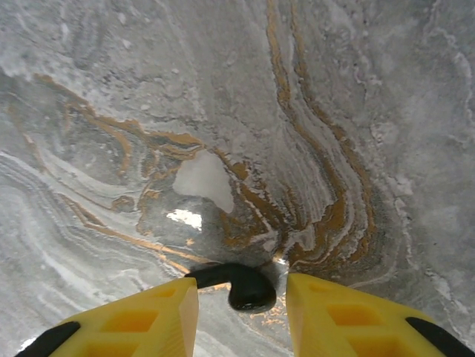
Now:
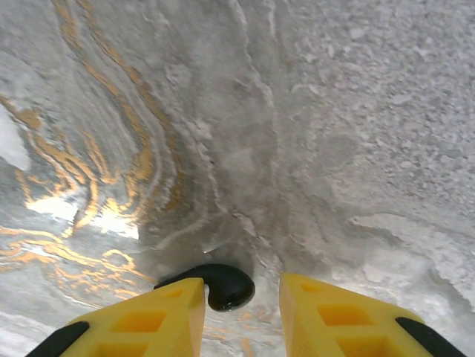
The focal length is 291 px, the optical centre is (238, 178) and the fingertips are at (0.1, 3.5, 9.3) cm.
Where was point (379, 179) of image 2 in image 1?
out of view
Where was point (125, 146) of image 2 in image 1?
[320, 197]
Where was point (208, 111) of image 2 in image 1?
[412, 167]
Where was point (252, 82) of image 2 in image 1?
[470, 138]
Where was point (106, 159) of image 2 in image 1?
[300, 208]
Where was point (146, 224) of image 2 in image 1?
[329, 271]
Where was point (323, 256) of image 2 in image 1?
out of view
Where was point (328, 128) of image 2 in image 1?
out of view
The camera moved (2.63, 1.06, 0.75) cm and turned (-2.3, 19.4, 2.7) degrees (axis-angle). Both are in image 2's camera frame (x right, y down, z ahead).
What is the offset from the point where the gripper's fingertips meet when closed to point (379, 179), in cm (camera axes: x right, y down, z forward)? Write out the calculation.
Same point in image 1: out of view, so can't triangulate
Depth by eye ≈ 9.1 cm
Right of the camera = (x - centre x) × depth / focal length = (379 - 238) × 9.1 / 291 = 4.4 cm
Down from the camera = (y - centre y) × depth / focal length = (179 - 178) × 9.1 / 291 = 0.0 cm
From the fingertips = (right, down, depth) - fingertips = (4.4, 0.0, 9.1) - (0.1, 3.5, 9.3) = (4.3, -3.5, -0.2) cm
Is that point where the fingertips would close? no
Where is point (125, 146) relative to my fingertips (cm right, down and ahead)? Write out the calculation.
Same point in image 1: (320, 197)
Lens distortion: small
Without the rotation = (320, 197) rotated by (2.3, -19.4, -2.7) degrees = (220, 183)
Shift in x = 220 - 125 = 95 px
Pixels from centre = 220 - 238 = -18 px
Depth = (focal length × move right - pixels from centre × move ahead) / shift = (291 × 2.63 - (-18) × 0.75) / 95 = (765.33 - (-13.5)) / 95 = 778.83 / 95 = 8.2 cm
Right of the camera = (x - centre x) × depth / focal length = (125 - 238) × 8.2 / 291 = -3.2 cm
Down from the camera = (y - centre y) × depth / focal length = (146 - 178) × 8.2 / 291 = -0.9 cm
From the fingertips = (right, down, depth) - fingertips = (-3.2, -0.9, 8.2) - (0.1, 3.5, 9.3) = (-3.3, -4.4, -1.1) cm
Is that point where the fingertips would close? no
